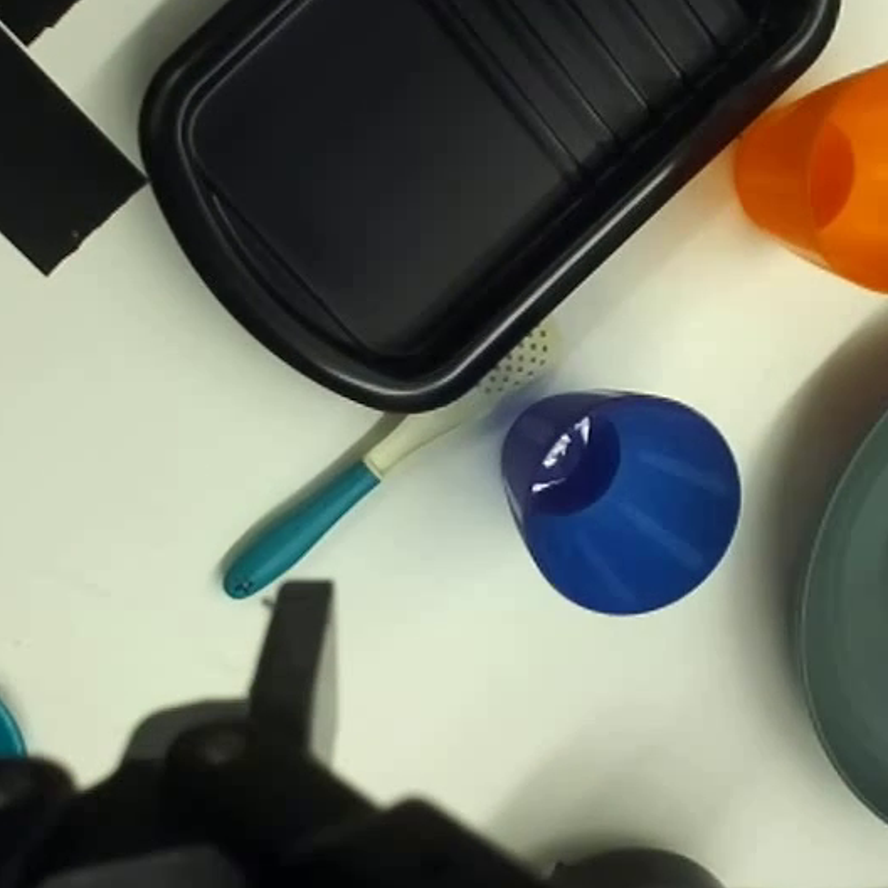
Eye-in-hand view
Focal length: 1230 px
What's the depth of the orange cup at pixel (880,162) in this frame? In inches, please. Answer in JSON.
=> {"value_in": 19.3}
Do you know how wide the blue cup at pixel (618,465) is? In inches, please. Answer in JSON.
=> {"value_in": 3.2}
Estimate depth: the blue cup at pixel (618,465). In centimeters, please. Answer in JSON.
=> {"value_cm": 50.2}
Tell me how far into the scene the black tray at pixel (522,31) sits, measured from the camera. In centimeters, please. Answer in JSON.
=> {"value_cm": 45.9}
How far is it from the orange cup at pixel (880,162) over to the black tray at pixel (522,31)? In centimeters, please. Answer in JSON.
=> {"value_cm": 15.3}
